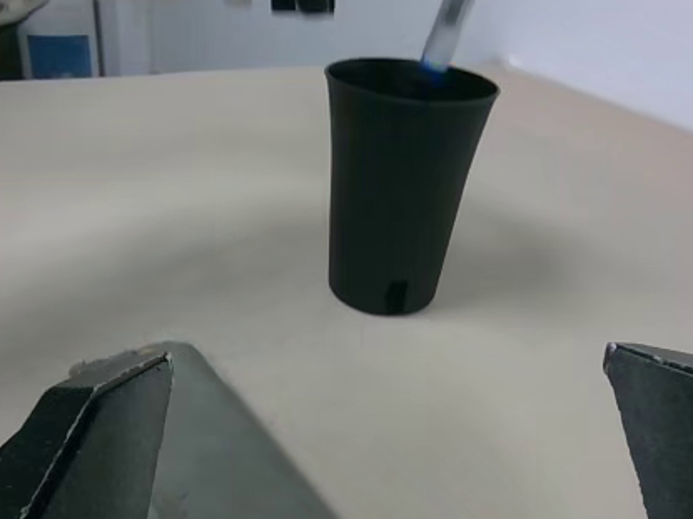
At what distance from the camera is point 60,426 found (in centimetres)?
6.8

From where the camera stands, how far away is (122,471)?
0.078 m

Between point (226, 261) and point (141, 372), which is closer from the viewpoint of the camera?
point (141, 372)

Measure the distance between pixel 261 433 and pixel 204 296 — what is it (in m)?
0.128

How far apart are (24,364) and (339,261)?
15.1 cm

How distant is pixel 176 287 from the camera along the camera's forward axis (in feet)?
1.059

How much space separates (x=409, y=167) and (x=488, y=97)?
0.139 ft

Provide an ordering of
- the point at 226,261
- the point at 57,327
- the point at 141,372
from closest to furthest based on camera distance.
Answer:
the point at 141,372
the point at 57,327
the point at 226,261

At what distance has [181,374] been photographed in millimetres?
224

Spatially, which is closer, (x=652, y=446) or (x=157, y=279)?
(x=652, y=446)

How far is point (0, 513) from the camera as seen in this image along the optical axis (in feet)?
0.190

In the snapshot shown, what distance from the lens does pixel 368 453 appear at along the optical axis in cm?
24.2

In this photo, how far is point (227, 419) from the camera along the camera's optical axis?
20.8cm

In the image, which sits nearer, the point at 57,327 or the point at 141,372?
the point at 141,372

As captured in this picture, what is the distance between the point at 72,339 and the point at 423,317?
0.545 feet

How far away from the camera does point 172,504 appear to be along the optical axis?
174mm

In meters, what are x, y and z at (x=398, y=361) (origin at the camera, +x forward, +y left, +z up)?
(0.295, -0.023, -0.046)

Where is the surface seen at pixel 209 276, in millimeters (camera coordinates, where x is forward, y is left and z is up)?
(337, 71, -9)

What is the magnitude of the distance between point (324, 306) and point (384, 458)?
0.339 ft

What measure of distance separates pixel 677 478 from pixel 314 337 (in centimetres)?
22.6

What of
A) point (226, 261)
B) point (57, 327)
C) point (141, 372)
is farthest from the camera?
point (226, 261)

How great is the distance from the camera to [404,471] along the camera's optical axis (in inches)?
9.28

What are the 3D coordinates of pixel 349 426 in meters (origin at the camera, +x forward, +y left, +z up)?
(0.253, -0.001, -0.065)
